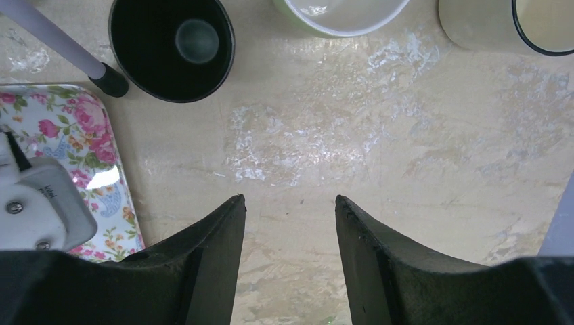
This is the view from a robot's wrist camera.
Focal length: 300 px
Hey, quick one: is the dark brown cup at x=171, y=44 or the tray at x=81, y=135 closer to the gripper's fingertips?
the dark brown cup
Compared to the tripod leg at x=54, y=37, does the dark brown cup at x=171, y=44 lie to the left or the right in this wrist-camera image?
right
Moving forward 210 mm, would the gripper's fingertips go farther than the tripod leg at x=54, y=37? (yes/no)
yes
